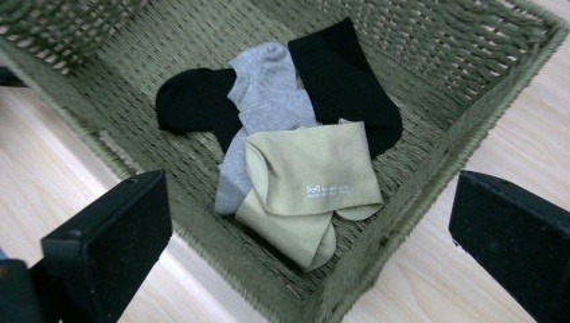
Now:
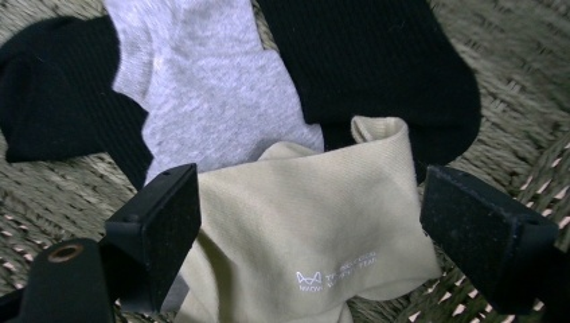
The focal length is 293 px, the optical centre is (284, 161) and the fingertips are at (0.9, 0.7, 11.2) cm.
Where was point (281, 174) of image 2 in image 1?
[304, 136]
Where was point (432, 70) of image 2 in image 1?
[377, 104]
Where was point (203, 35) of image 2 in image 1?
[271, 80]
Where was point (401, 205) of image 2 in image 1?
[361, 159]
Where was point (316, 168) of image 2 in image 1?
[320, 133]
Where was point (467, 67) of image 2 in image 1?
[395, 106]
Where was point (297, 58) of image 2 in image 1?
[314, 94]
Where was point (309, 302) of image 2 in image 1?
[312, 205]
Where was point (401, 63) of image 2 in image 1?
[363, 100]
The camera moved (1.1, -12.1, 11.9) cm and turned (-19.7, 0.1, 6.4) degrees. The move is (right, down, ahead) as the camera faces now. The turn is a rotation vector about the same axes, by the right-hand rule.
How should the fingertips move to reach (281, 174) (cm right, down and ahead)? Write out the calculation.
Same point in image 1: (304, 136)
Lens distortion: small
With the camera's turn undone = (304, 136) rotated by (19.7, -0.1, -6.4) degrees = (296, 25)
Shift in y = 25 - 174 = -149 px
Pixels from centre = 25 - 161 = -136 px
Depth = (focal length * move down - pixels from centre * move ahead) / shift = (293 * (-12.1) - (-136) * 11.9) / (-149) = (-3545.3 - (-1618.4)) / (-149) = -1926.9 / (-149) = 12.9 cm
Right of the camera = (x - centre x) * depth / focal length = (281 - 284) * 12.9 / 293 = -0.1 cm
Down from the camera = (y - centre y) * depth / focal length = (174 - 161) * 12.9 / 293 = 0.6 cm
Offset = (right, down, depth) - fingertips = (-0.1, 0.6, 12.9) - (0.9, 0.7, 11.2) = (-1.0, -0.1, 1.7) cm
Between the fingers? no
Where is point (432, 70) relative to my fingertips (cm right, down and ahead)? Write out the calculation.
Same point in image 1: (377, 104)
Lens distortion: small
With the camera's turn undone = (377, 104) rotated by (19.7, -0.1, -6.4) degrees = (376, -25)
Shift in y = -25 - 70 = -95 px
Pixels from centre = -25 - 161 = -186 px
Depth = (focal length * move down - pixels from centre * move ahead) / shift = (293 * (-12.1) - (-186) * 11.9) / (-95) = (-3545.3 - (-2213.4)) / (-95) = -1331.9 / (-95) = 14.0 cm
Right of the camera = (x - centre x) * depth / focal length = (432 - 284) * 14.0 / 293 = 7.1 cm
Down from the camera = (y - centre y) * depth / focal length = (70 - 161) * 14.0 / 293 = -4.3 cm
Offset = (right, down, depth) - fingertips = (7.1, -4.3, 14.0) - (0.9, 0.7, 11.2) = (6.2, -5.0, 2.8) cm
Between the fingers? no
